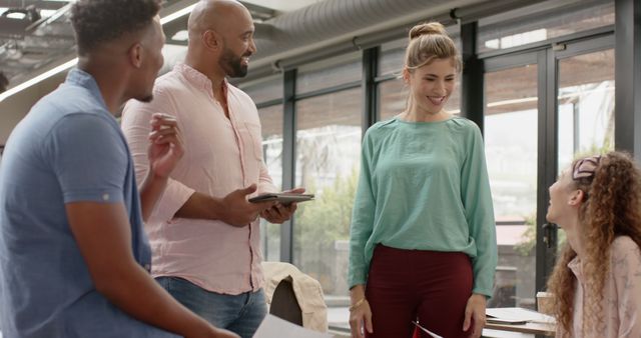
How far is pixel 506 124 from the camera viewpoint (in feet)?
23.7

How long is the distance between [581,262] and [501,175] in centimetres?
461

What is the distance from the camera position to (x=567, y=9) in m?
6.54

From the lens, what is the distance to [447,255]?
2.51m

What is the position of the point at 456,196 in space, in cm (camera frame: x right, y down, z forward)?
(41, 8, 256)

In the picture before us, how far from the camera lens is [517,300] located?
697 cm

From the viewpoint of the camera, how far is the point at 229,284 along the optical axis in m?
2.12

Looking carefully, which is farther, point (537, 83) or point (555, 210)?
point (537, 83)

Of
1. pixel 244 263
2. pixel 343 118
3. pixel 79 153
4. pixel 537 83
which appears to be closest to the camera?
pixel 79 153

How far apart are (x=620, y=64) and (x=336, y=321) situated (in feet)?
13.8

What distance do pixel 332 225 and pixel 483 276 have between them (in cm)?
686

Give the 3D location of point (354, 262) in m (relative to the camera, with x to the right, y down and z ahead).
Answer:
(0.11, 0.29, 2.65)

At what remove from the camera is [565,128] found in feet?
21.7

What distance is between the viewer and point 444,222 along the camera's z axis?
8.31 feet

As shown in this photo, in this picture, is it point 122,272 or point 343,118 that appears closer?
point 122,272

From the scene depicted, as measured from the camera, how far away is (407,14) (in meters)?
6.80

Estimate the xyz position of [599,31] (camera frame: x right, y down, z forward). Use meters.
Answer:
(2.07, -1.02, 6.27)

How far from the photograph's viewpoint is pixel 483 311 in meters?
2.49

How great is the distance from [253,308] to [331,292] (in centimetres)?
727

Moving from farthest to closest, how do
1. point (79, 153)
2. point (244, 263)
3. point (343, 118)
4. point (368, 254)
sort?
point (343, 118) > point (368, 254) > point (244, 263) > point (79, 153)

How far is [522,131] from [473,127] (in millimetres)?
4575

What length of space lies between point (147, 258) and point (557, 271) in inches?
71.9

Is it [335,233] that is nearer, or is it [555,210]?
[555,210]
